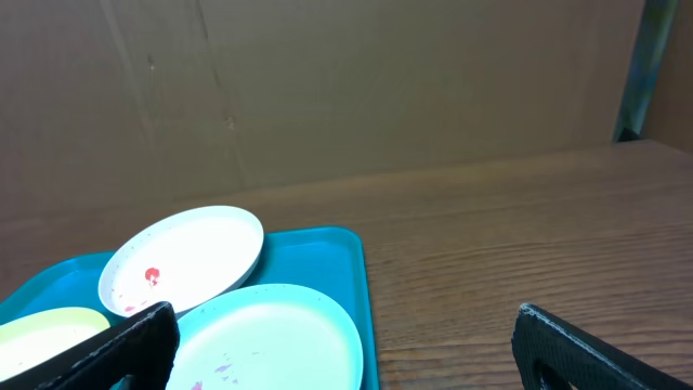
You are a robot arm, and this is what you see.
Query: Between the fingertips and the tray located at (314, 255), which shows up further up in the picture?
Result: In the picture, the tray located at (314, 255) appears further up.
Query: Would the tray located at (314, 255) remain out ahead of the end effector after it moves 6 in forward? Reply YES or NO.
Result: YES
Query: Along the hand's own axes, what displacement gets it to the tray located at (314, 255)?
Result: The TCP reaches the tray located at (314, 255) after a tool-frame translation of 1 in to the left, 7 in down and 11 in forward.
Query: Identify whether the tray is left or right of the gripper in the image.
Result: Left.
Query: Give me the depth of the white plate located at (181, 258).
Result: Roughly 17 in.
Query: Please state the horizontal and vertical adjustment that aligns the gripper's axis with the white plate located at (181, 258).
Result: It's 8 in to the left and 7 in down in the gripper's frame.
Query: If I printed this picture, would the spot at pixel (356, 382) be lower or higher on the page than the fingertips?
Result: The spot at pixel (356, 382) is lower in the picture.
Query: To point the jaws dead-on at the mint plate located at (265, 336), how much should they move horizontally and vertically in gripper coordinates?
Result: Aligning the claw with the mint plate located at (265, 336) in the gripper's own frame takes 3 in to the left and 7 in down.
